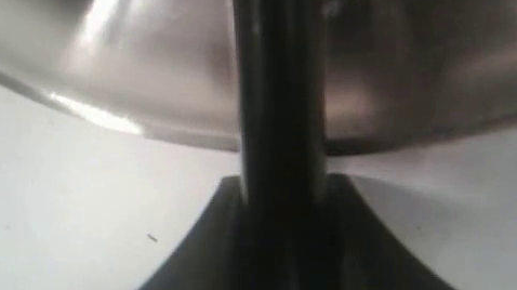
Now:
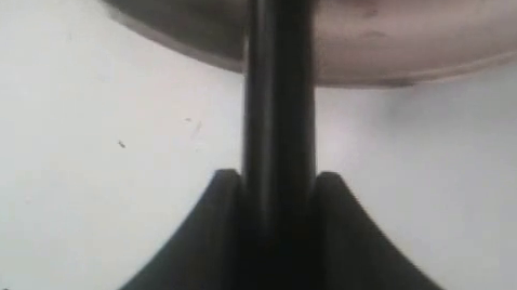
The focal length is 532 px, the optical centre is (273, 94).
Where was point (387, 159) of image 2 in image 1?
[499, 199]
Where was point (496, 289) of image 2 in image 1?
out of view
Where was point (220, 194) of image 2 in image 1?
on the gripper
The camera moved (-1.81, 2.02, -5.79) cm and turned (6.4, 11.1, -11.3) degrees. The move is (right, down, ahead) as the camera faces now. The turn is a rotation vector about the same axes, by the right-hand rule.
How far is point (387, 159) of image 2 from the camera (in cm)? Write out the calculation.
In image 1: (499, 199)
Lens distortion: small
With the camera's turn undone = (499, 199) rotated by (-6.4, -11.1, 11.3) degrees = (361, 286)
Shift in y = 286 − 159 = 127 px
Pixels from centre = 286 − 94 = 192 px
Depth = (focal length × move down − pixels from centre × move ahead) / shift = (532 × 2.02 − 192 × (-5.79)) / 127 = (1074.64 − (-1111.68)) / 127 = 2186.32 / 127 = 17.2 cm
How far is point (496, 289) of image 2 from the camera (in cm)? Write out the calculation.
In image 1: out of view, so can't triangulate
Depth ≈ 17.6 cm
